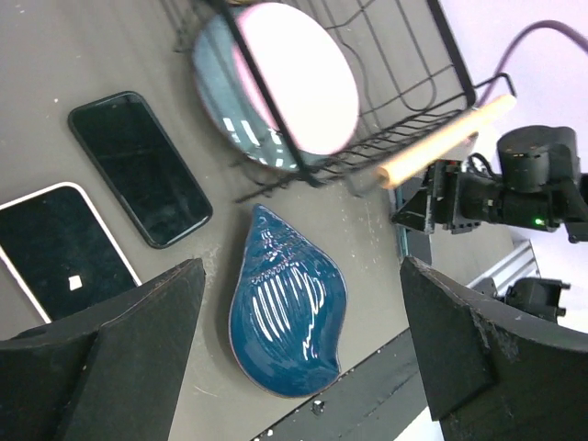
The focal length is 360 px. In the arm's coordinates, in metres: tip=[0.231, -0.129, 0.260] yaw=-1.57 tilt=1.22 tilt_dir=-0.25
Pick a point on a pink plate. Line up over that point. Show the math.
Pink plate: at (303, 66)
Spot straight below the gripper: (161, 298)
Error right in the picture: about 0.118 m
Error up in the picture: about 0.269 m
Picture right, in the arm's axes = (cos(yaw), sin(yaw)) = (cos(-1.57), sin(-1.57)) = (0.001, -1.000)
Picture up, in the arm's axes = (-sin(yaw), cos(yaw)) = (1.000, 0.001)
Move = error right * picture right + error up * picture up = 0.118 * (0.001, -1.000) + 0.269 * (1.000, 0.001) = (0.269, -0.118) m
Goal = tip + move = (0.231, -0.129) + (0.269, -0.118) = (0.500, -0.247) m
Distance to move = sqrt(0.269^2 + (-0.118)^2) = 0.294 m
Lined up to begin with (within 0.02 m)? 0.294 >= 0.02, so no
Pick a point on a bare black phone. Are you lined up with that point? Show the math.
Bare black phone: at (117, 129)
Spot straight below the gripper: (161, 298)
Error right in the picture: about -0.061 m
Error up in the picture: about 0.156 m
Picture right, in the arm's axes = (cos(yaw), sin(yaw)) = (cos(-1.57), sin(-1.57)) = (0.001, -1.000)
Picture up, in the arm's axes = (-sin(yaw), cos(yaw)) = (1.000, 0.001)
Move = error right * picture right + error up * picture up = -0.061 * (0.001, -1.000) + 0.156 * (1.000, 0.001) = (0.156, 0.061) m
Goal = tip + move = (0.231, -0.129) + (0.156, 0.061) = (0.387, -0.068) m
Distance to move = sqrt(0.156^2 + 0.061^2) = 0.168 m
Lined up (within 0.02 m)? 0.168 >= 0.02, so no
